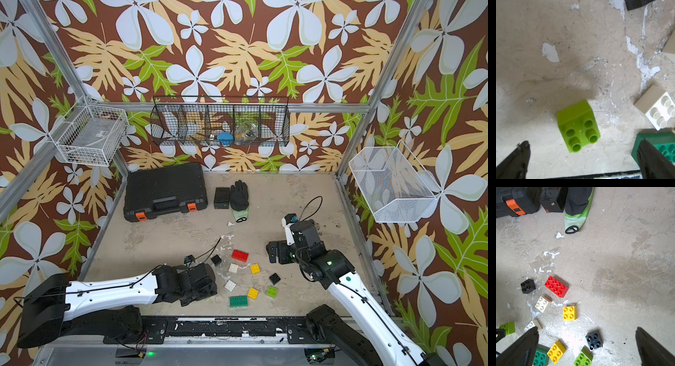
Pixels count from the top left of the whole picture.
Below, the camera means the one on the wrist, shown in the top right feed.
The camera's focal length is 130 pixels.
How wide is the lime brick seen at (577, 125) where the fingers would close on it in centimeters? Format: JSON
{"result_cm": 3.1}
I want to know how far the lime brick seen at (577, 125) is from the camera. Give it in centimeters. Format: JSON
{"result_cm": 10.8}
